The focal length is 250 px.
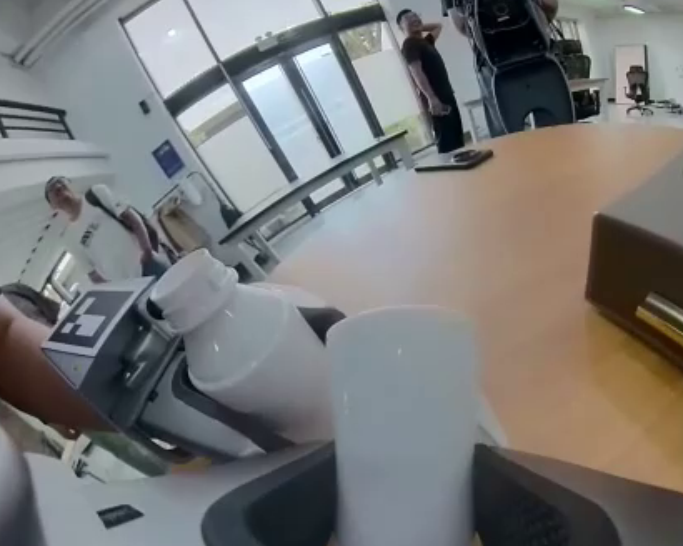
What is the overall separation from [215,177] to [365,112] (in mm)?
3170

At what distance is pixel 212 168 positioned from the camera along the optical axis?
15.466 ft

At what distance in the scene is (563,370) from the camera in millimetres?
126

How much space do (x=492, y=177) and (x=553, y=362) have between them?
40.3cm

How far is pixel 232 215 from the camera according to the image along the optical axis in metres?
4.425

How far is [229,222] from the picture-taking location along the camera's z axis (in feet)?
14.565

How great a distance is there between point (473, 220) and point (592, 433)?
30.5 cm

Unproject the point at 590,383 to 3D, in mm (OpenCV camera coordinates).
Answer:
(169, 73, 107)

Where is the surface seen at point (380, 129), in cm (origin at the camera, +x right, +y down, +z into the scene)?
(70.3, -312.1, 517.2)

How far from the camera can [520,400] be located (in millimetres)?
130

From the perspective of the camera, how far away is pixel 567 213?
0.803ft

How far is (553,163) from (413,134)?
5924mm

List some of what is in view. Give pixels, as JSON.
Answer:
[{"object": "bottle", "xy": [254, 352]}]

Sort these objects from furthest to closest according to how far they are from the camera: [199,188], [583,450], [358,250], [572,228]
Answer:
1. [199,188]
2. [358,250]
3. [572,228]
4. [583,450]

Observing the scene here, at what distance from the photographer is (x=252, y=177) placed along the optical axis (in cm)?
496.8

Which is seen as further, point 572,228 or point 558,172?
point 558,172

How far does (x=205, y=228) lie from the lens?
4.454 m

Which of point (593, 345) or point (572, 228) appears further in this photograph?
point (572, 228)
